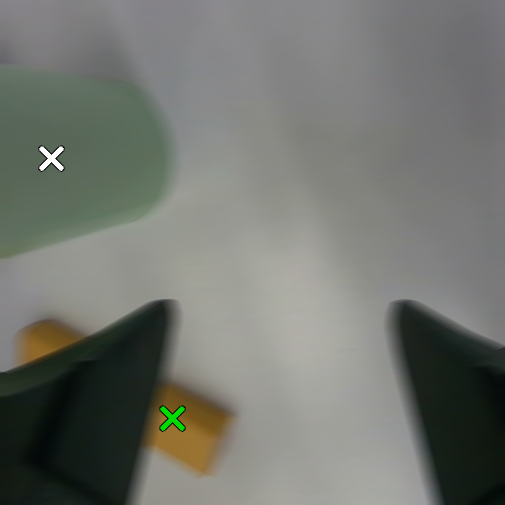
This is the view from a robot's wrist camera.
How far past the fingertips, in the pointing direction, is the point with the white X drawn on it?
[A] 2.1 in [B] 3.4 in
B

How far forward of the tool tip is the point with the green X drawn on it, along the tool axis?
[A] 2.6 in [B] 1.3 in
B

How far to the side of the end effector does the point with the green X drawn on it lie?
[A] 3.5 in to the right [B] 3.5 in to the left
B

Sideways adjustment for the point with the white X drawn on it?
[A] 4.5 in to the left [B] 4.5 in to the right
A

